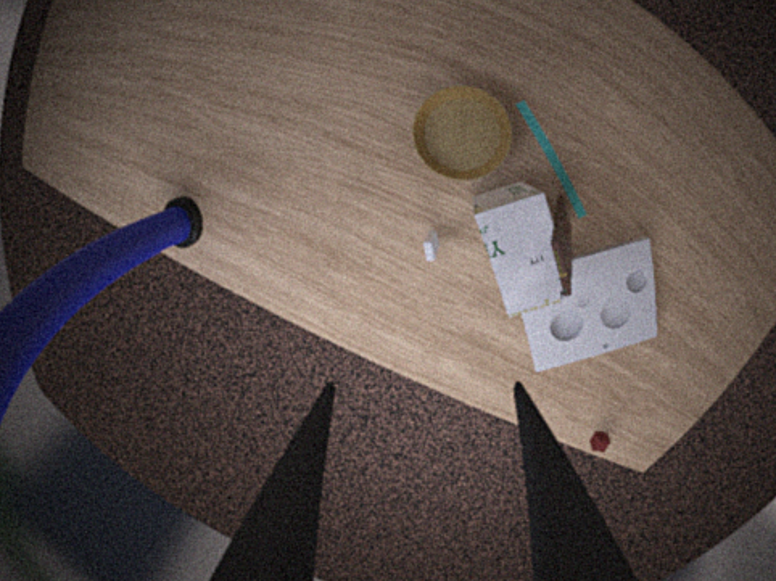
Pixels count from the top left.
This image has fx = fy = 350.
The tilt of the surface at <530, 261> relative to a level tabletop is 0°.
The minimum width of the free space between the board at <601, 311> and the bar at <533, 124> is 5 centimetres.
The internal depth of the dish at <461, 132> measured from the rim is 3 centimetres.
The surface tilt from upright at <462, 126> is 90°.
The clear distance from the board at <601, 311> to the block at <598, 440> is 19 centimetres.
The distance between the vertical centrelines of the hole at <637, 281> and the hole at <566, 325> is 13 centimetres.
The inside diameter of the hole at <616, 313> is 5 centimetres.
